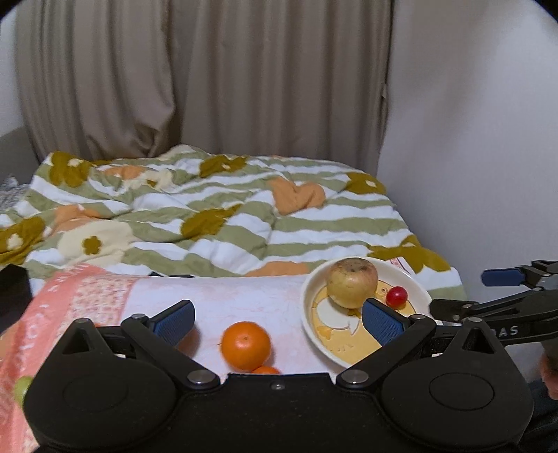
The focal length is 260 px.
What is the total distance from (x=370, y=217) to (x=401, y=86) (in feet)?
2.359

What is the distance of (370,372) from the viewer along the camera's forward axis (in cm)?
6.3

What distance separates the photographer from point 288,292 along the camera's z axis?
0.383 m

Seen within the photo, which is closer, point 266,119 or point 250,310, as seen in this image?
point 250,310

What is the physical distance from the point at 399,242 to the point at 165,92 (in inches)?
47.33

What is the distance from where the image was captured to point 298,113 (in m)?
1.275

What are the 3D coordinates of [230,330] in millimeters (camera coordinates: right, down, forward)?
(-53, 98, 276)

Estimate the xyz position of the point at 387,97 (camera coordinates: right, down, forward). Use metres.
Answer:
(0.561, -0.750, 1.111)

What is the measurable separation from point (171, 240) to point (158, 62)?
0.892 m

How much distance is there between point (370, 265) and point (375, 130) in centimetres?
116.4

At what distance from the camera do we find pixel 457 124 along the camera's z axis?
0.696 metres

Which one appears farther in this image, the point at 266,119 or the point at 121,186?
the point at 266,119

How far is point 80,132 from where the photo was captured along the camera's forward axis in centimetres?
105.9

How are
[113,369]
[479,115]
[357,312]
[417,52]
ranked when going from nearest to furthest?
[113,369] → [357,312] → [479,115] → [417,52]

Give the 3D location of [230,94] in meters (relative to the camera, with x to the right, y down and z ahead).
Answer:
(-0.251, -0.771, 1.182)

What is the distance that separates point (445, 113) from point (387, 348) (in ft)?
3.392

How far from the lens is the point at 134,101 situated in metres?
1.003

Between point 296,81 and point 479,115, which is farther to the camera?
point 296,81

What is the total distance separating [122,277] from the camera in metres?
0.383

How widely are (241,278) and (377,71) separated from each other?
50.29 inches

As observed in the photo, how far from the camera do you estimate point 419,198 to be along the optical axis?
0.996 m

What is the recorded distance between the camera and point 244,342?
26.4 centimetres

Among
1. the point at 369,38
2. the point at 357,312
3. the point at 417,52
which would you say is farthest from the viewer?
the point at 369,38
